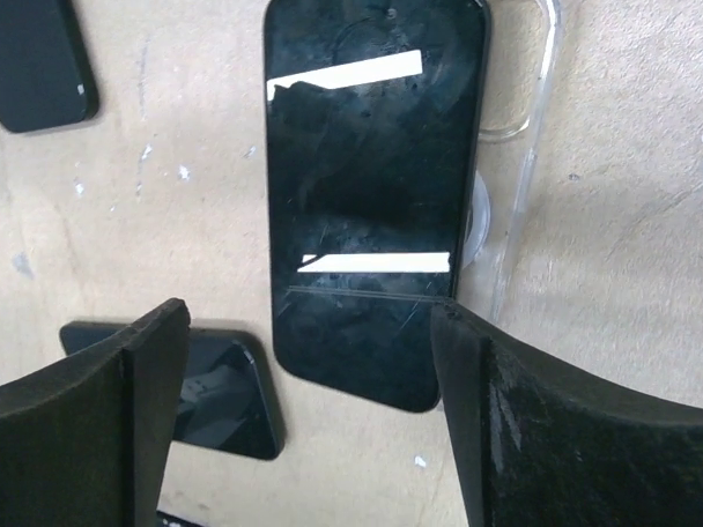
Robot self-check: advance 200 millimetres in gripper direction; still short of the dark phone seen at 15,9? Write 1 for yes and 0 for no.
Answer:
0
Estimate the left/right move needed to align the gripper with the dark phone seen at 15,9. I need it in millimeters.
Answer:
left: 129
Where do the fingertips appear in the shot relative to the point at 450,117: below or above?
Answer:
below
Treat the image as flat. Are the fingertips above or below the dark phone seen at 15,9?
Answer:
below
